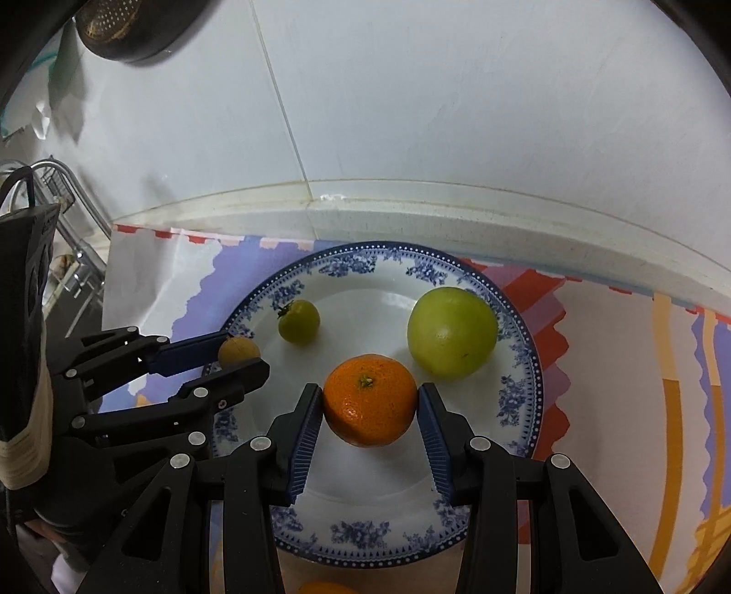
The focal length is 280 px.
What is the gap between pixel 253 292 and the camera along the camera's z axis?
8.21 inches

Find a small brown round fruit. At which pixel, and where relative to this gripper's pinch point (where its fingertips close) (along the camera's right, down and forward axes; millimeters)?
(238, 350), offset (-77, -16, 21)

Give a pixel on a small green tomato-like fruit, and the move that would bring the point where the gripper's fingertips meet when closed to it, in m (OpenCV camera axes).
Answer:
(299,321), offset (-0.045, -0.032, 0.045)

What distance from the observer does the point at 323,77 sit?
132mm

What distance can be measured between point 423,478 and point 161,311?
0.967ft

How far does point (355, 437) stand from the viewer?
10.4 centimetres

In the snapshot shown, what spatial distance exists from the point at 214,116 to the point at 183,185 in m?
0.115

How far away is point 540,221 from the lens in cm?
16.5

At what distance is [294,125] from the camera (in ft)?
0.550

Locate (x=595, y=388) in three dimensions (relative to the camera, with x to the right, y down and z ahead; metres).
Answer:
(0.146, 0.048, 0.134)

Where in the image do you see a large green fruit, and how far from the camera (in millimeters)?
[452,332], 130 millimeters

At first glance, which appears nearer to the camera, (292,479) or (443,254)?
(292,479)

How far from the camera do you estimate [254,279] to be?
0.236 m

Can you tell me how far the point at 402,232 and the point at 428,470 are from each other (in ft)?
0.540

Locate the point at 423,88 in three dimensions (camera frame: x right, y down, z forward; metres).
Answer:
(0.032, -0.134, 0.125)

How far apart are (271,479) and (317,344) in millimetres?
124

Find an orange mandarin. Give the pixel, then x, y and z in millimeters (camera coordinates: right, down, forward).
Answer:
(370, 400), at (0, 32, 102)

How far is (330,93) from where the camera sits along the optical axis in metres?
0.142

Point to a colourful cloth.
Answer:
(617, 366)

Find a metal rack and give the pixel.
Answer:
(58, 185)

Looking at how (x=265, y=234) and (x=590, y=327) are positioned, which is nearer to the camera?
(x=590, y=327)

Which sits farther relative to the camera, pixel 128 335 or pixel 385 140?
pixel 385 140

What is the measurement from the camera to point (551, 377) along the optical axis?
147mm
